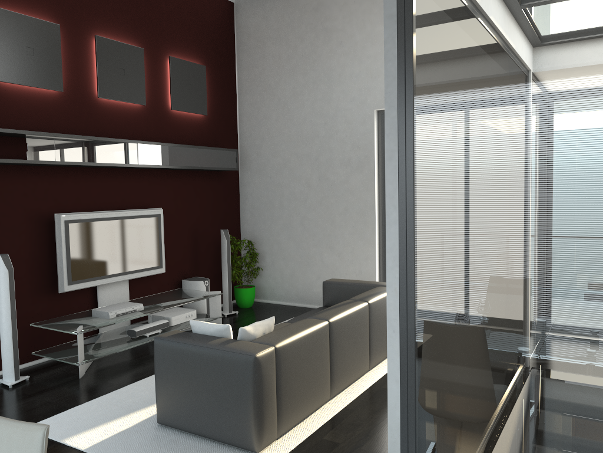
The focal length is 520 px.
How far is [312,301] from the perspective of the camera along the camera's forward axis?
24.5 ft

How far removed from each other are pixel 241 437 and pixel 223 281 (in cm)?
390

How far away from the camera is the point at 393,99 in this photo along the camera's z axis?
6.24 ft

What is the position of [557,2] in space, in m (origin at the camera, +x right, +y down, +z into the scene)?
(0.79, -0.69, 1.61)

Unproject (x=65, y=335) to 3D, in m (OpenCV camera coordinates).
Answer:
(-2.51, 1.15, 5.53)

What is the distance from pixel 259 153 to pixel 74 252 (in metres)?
3.24

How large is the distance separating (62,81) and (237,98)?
2.97 metres

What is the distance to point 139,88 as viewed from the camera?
6.26 m

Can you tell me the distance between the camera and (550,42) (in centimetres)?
163

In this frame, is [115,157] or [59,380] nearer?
[59,380]

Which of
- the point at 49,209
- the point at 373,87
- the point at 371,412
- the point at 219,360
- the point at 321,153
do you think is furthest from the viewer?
the point at 321,153

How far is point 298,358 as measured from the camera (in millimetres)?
3688

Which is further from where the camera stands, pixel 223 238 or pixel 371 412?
pixel 223 238

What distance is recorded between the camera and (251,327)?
366cm

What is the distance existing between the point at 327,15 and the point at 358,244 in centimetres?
312

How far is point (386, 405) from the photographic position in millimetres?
4055

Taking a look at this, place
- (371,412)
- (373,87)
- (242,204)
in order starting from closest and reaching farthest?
(371,412), (373,87), (242,204)

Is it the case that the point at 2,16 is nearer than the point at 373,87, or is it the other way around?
the point at 2,16

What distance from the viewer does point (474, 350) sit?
1818 millimetres

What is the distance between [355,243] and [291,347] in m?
3.60

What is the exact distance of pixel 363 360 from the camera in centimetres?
462

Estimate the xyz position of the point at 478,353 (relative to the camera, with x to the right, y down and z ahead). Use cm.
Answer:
(61, 44, 181)

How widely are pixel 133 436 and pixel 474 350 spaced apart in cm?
271
